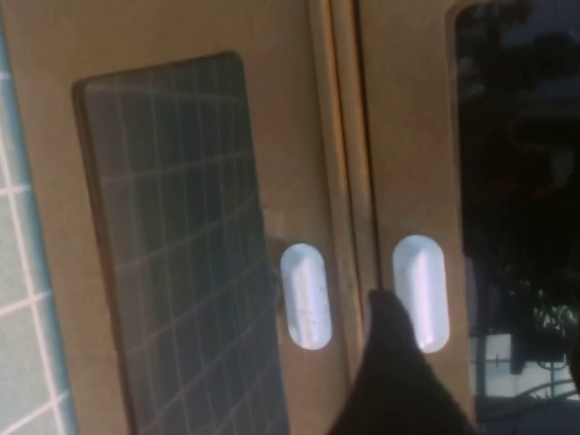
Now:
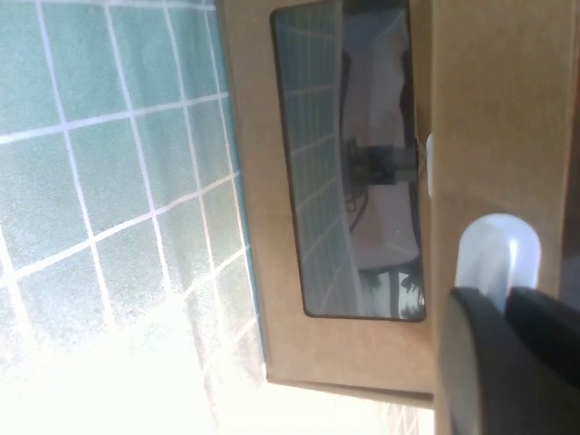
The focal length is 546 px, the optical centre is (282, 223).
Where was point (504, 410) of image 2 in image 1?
on the gripper
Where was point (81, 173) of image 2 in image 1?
out of view
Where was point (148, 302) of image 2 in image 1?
out of view
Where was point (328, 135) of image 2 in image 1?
[163, 246]
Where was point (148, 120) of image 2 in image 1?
out of view
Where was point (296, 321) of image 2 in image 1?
out of view
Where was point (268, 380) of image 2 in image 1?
out of view
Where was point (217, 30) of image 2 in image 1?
[14, 104]
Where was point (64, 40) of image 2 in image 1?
out of view
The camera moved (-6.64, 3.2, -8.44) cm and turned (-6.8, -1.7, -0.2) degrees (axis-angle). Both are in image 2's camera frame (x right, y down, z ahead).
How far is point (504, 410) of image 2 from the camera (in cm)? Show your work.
Match in image 1: it moves with the camera, so can't triangulate
Estimated depth ≈ 6.3 cm
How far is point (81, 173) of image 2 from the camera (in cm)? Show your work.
Match in image 1: out of view, so can't triangulate
Estimated depth ≈ 22.1 cm
